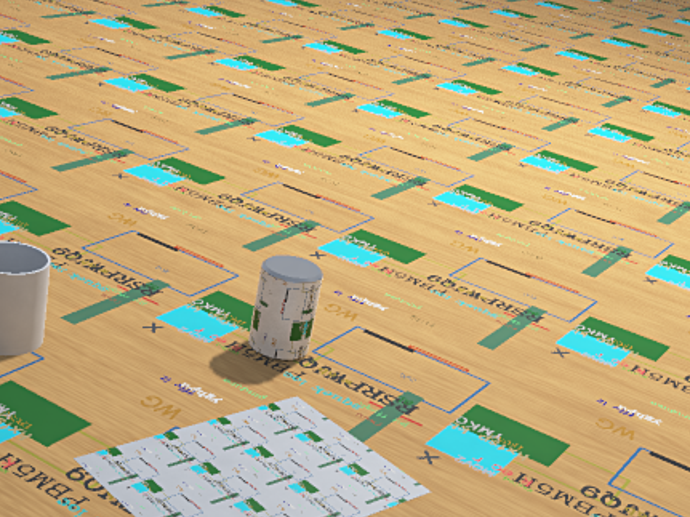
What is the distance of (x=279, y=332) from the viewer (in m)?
1.411

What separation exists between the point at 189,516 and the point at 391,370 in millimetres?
426

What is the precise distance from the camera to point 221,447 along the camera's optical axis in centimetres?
122.5

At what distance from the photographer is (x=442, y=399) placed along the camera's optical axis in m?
1.419

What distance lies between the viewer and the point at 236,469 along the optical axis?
1.191 meters

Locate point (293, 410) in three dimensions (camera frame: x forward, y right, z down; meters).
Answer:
(1.325, -0.057, 0.169)

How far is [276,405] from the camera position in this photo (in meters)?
1.328

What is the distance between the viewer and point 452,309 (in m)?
1.672

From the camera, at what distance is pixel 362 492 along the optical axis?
120.0 centimetres

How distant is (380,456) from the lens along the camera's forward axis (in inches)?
49.98

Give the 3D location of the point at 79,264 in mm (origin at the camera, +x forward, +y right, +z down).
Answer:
(1577, -354, 8)

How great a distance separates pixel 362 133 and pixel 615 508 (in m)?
1.273

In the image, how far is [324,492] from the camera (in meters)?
1.186

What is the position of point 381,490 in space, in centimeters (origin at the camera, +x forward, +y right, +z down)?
(120.9, 3.7, 23.4)
